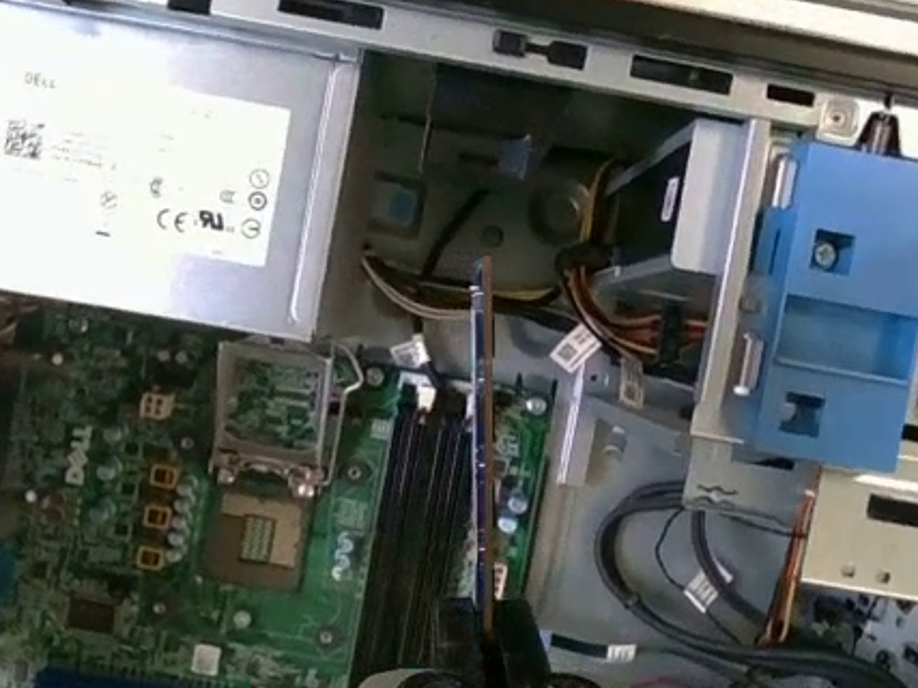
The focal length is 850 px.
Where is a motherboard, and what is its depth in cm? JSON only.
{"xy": [142, 508], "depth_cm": 37.5}
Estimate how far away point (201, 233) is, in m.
0.229
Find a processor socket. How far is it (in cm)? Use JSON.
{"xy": [267, 463], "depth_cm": 37.0}
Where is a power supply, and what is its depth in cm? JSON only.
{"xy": [80, 162], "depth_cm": 22.8}
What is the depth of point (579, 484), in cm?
38.3
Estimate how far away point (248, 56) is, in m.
0.227
